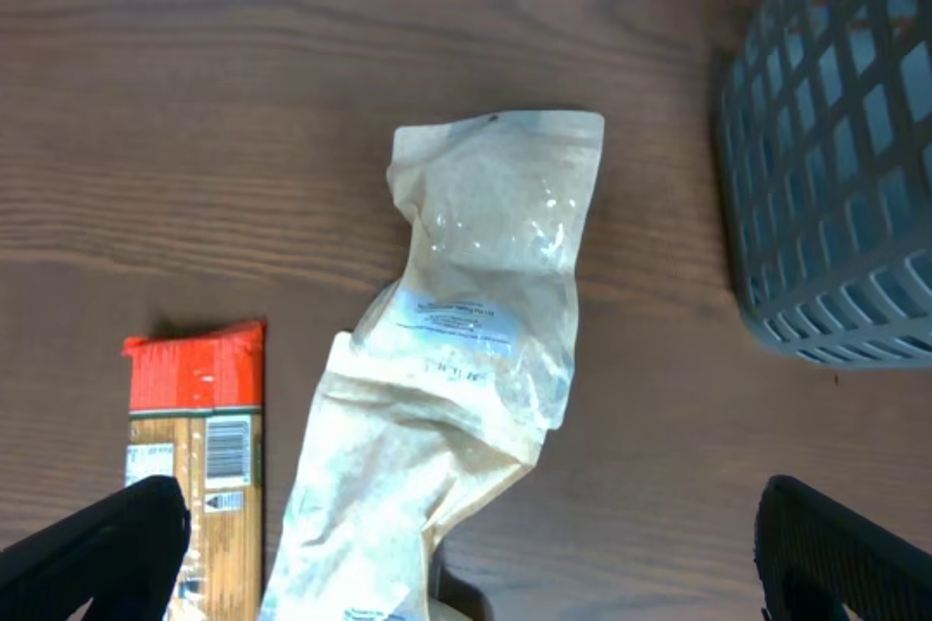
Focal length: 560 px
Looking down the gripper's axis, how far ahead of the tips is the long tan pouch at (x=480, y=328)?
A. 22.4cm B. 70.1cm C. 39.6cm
A
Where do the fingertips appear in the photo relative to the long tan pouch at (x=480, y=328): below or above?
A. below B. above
A
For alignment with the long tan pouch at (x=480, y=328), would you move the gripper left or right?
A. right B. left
A
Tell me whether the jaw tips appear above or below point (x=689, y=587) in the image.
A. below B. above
B
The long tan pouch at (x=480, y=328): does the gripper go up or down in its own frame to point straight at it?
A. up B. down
B
